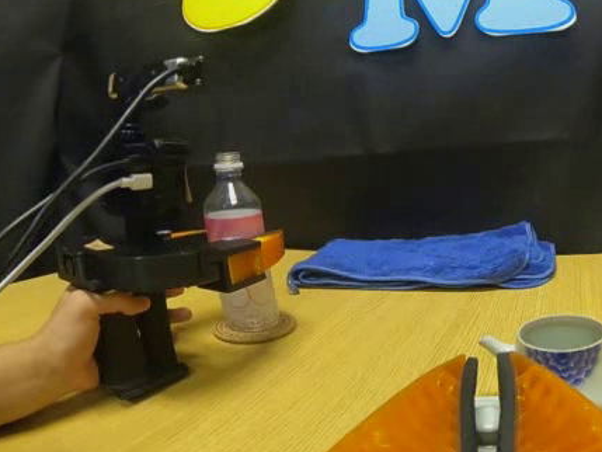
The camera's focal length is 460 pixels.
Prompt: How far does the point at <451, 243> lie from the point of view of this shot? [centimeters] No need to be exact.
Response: approximately 63 centimeters

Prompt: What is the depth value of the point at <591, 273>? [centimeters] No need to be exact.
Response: approximately 50 centimeters

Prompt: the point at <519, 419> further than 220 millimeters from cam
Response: no

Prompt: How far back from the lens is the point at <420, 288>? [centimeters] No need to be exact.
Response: approximately 56 centimeters

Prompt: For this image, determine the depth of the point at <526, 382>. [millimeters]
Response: approximately 114 millimeters

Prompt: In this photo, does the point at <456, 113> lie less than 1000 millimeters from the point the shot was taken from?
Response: yes

